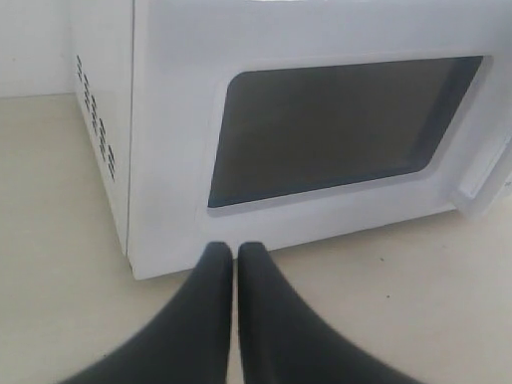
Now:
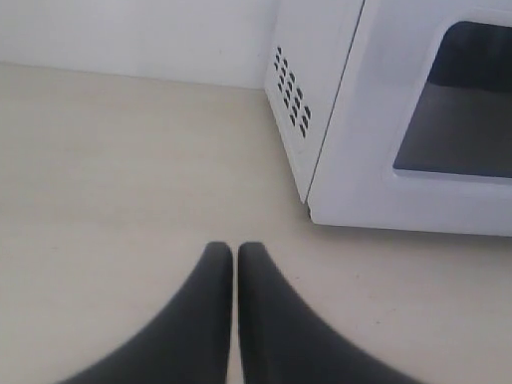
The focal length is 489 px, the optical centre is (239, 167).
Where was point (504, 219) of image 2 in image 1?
[326, 225]
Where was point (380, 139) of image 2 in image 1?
[186, 191]
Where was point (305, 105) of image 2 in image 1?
[108, 145]
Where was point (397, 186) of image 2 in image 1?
[217, 226]
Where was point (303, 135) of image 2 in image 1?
[112, 179]
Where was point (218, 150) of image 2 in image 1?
[25, 195]
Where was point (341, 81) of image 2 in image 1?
[131, 136]
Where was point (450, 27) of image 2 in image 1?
[231, 78]
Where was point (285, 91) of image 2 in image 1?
[91, 113]
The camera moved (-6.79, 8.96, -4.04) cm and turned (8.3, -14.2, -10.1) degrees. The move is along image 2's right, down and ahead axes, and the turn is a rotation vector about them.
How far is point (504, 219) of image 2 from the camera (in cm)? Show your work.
In image 1: (326, 225)
Lens distortion: small
Corrected for the turn = (326, 225) rotated by (-8.3, 14.2, 10.1) degrees = (444, 334)
Parallax in y = 334 − 219 = 115 px
Pixels from centre = 334 − 167 = 167 px
Depth = (focal length × move down − pixels from centre × move ahead) / parallax = (489 × 8.96 − 167 × (-4.04)) / 115 = (4381.44 − (-674.68)) / 115 = 5056.12 / 115 = 44.0 cm
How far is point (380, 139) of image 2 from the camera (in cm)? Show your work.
In image 1: (186, 191)
Lens distortion: small
Corrected for the turn = (186, 191) rotated by (-8.3, 14.2, 10.1) degrees = (298, 264)
Parallax in y = 264 − 139 = 125 px
Pixels from centre = 264 − 167 = 97 px
Depth = (focal length × move down − pixels from centre × move ahead) / parallax = (489 × 8.96 − 97 × (-4.04)) / 125 = (4381.44 − (-391.88)) / 125 = 4773.32 / 125 = 38.2 cm
